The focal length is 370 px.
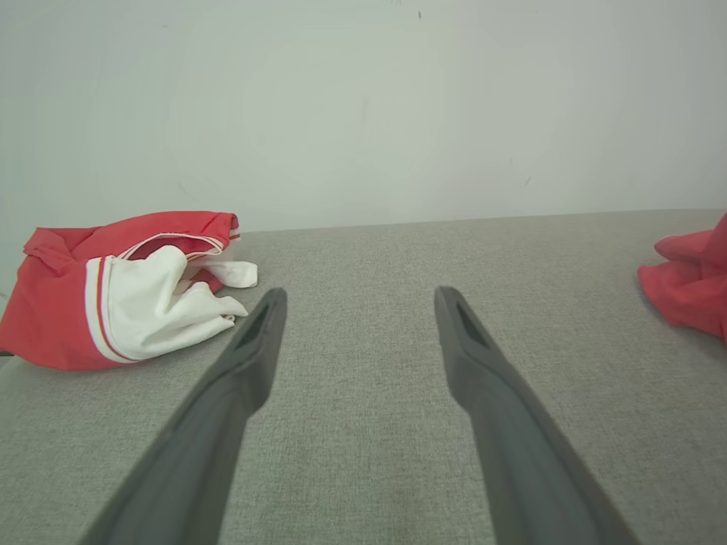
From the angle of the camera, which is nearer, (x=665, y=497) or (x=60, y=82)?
(x=665, y=497)

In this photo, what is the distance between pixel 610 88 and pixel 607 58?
4.4 centimetres

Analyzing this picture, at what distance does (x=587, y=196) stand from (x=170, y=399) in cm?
70.1

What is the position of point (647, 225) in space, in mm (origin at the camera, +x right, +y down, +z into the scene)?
(331, -54, 430)

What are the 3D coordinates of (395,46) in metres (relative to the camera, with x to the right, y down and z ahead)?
(0.047, -0.331, 0.550)

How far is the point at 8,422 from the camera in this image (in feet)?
0.799

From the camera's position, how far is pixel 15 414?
249mm

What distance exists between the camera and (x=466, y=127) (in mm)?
601

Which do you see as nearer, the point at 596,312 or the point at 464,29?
the point at 596,312

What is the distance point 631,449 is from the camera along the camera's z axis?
198 mm

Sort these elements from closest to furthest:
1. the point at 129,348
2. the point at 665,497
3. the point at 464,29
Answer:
the point at 665,497 → the point at 129,348 → the point at 464,29

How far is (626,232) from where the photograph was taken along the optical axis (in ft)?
1.365

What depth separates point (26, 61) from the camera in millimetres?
549

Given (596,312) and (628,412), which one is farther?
(596,312)

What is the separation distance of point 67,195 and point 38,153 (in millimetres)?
80

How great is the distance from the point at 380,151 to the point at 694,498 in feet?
1.837

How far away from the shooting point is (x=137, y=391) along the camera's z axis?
25.6cm

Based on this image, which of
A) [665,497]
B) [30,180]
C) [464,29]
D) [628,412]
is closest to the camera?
[665,497]

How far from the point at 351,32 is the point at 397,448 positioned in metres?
0.561

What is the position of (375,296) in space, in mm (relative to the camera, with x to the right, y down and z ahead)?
(11, 21, 325)

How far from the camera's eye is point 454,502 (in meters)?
0.182

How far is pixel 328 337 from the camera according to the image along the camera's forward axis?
285mm

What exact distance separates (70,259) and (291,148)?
15.72 inches
